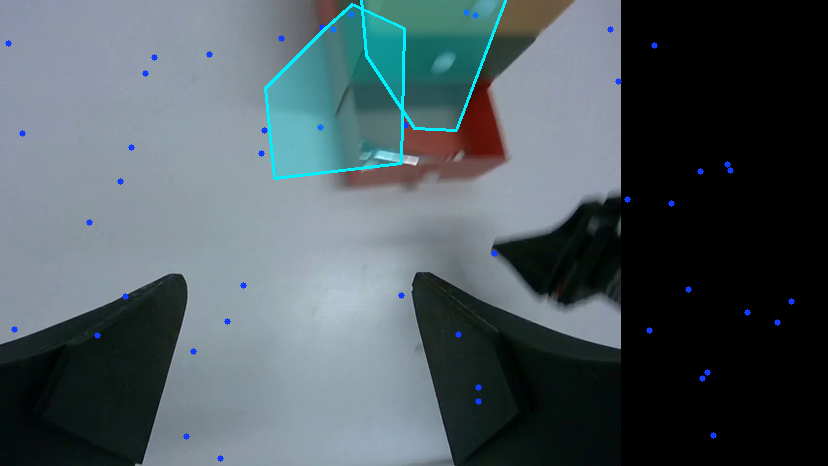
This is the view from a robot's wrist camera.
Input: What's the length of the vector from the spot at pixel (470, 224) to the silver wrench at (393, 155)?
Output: around 13.7 centimeters
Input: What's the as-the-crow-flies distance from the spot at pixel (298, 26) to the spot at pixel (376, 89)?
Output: around 14.5 centimeters
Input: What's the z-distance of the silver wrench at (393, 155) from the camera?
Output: around 49.2 centimeters
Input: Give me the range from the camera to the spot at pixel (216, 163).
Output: around 45.5 centimeters
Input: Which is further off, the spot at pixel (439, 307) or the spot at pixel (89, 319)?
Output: the spot at pixel (439, 307)
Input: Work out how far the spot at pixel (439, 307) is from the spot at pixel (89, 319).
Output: around 10.1 centimeters
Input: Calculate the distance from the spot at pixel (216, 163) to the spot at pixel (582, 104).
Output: around 58.5 centimeters
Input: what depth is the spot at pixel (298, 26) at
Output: around 53.4 centimeters
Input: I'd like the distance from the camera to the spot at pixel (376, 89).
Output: around 52.2 centimeters
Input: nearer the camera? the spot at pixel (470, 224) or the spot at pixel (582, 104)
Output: the spot at pixel (470, 224)
